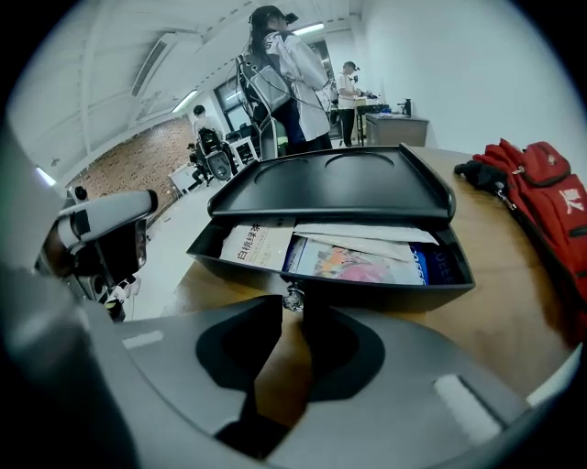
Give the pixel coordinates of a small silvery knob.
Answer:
(293, 299)

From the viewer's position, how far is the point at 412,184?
104 millimetres

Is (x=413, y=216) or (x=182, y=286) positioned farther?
(x=182, y=286)

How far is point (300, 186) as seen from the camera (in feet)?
0.481

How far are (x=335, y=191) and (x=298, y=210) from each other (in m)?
0.040

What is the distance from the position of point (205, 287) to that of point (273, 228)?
130mm

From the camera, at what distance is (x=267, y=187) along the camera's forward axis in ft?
0.541

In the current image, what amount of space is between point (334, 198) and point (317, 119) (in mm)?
756

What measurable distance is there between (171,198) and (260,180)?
529.0cm

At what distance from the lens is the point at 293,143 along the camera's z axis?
0.698 m

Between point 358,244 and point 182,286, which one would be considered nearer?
point 358,244

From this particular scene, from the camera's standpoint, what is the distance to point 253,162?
220mm

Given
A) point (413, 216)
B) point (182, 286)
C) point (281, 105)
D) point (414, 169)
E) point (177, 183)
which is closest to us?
point (413, 216)

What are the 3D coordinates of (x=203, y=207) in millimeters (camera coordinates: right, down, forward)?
(-1775, -440, 2411)

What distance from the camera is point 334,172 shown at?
5.89 inches

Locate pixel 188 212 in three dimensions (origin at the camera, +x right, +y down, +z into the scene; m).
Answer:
(-2.288, -0.389, 2.572)

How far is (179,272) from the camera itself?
138.7 cm

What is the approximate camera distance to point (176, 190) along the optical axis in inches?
144.05
